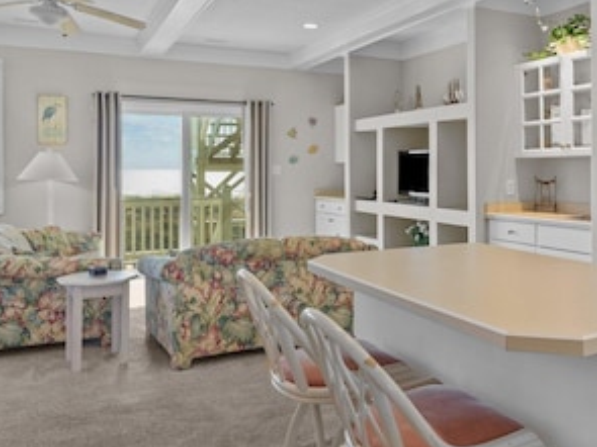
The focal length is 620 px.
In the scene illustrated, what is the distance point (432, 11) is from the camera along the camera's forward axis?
496 cm

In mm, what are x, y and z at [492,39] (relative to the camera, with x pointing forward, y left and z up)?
(4664, -1540, 1463)

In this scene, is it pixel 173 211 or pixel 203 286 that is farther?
pixel 173 211

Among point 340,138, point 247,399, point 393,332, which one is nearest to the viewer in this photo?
point 393,332

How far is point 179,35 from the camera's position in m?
6.29

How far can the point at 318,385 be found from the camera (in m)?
1.91

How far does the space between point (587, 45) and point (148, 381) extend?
3593 mm

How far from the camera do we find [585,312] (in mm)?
1396

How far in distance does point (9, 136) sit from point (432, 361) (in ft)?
19.9

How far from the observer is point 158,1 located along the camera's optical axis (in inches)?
215

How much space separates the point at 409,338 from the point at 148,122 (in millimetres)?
5962

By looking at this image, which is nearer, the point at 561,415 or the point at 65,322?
the point at 561,415

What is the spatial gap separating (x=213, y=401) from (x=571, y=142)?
115 inches

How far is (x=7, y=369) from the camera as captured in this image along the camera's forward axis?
432cm

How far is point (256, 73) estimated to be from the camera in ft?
25.7

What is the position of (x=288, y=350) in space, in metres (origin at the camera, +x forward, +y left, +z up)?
(1.85, 0.02, -0.36)

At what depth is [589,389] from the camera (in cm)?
143

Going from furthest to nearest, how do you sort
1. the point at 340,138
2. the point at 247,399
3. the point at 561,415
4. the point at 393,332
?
1. the point at 340,138
2. the point at 247,399
3. the point at 393,332
4. the point at 561,415

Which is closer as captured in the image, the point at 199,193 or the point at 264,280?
the point at 264,280

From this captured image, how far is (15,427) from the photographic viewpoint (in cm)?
336

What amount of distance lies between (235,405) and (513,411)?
200 centimetres

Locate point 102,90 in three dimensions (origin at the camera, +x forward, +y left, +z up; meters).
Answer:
(7.29, 2.11, 1.50)

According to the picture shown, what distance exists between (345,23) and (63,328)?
3.66 metres
